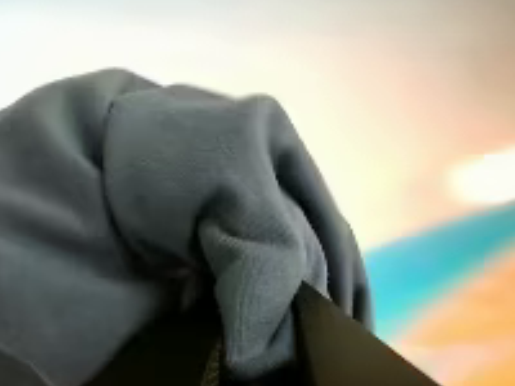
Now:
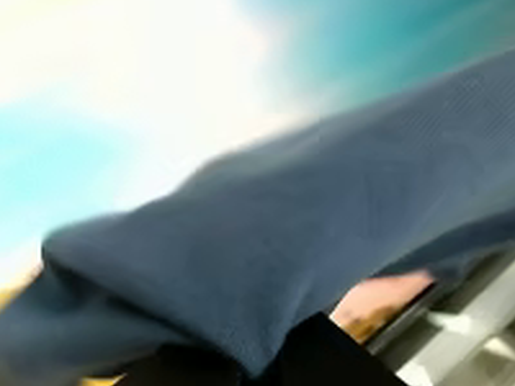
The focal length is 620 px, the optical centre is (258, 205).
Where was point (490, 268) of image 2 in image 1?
out of view
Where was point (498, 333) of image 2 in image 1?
out of view
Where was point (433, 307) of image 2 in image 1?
out of view
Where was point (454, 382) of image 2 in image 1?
out of view
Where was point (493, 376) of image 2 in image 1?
out of view
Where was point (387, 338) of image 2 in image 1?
out of view
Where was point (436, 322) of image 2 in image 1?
out of view
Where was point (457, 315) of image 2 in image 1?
out of view
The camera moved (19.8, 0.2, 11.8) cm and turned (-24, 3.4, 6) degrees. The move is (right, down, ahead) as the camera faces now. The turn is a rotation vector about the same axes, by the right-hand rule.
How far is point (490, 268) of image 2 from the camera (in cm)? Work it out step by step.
Match in image 1: out of view, so can't triangulate
Depth ≈ 58.1 cm
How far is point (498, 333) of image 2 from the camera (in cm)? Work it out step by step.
Match in image 1: out of view, so can't triangulate
Depth ≈ 57.0 cm
